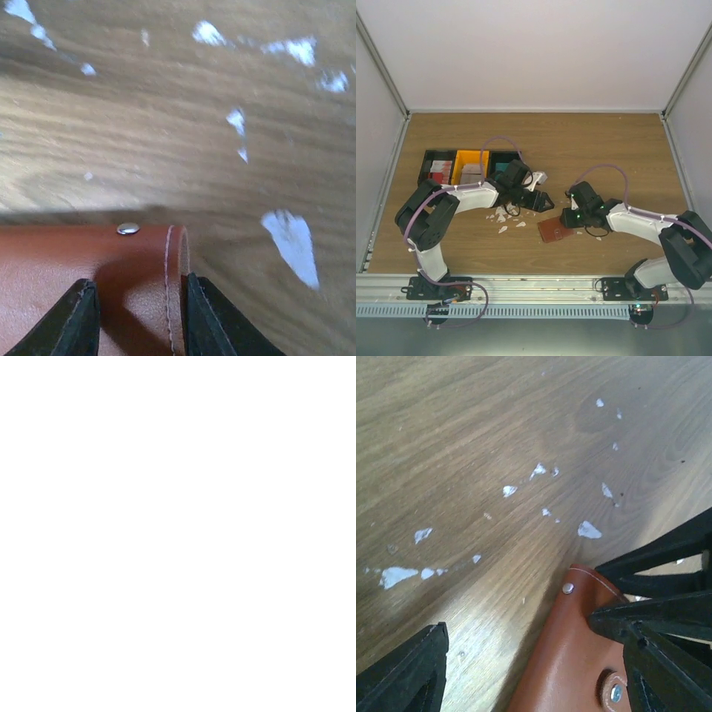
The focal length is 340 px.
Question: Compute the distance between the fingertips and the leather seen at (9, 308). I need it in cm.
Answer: ~4cm

